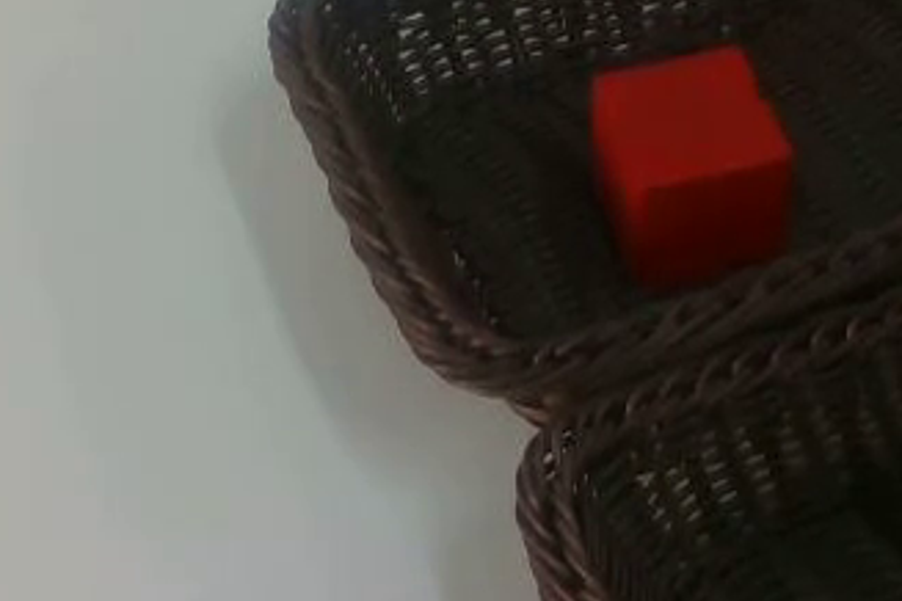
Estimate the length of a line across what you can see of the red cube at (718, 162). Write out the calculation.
Physical span ~ 5.7 cm
Edges: (603, 187), (789, 148)
Span in pixels = sqrt((789 - 603)**2 + (187 - 148)**2) = 190 px
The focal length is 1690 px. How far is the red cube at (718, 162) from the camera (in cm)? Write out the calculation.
Depth = focal length * physical span / span in pixels = 1690 * 5.7 / 190 = 50.7 cm
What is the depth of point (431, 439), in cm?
52.8
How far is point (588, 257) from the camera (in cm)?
55.1
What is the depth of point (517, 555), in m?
0.500
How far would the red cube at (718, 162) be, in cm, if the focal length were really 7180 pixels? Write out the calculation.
Depth = focal length * physical span / span in pixels = 7180 * 5.7 / 190 = 215.4 cm
